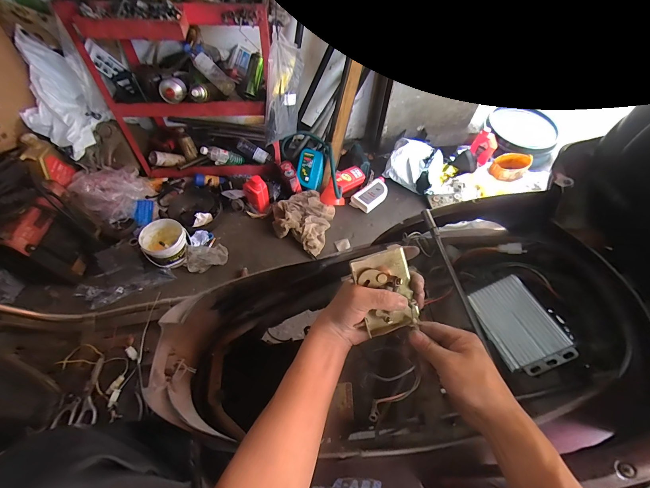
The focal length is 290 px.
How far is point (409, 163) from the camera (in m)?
1.525
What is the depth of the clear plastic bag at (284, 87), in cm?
117.3
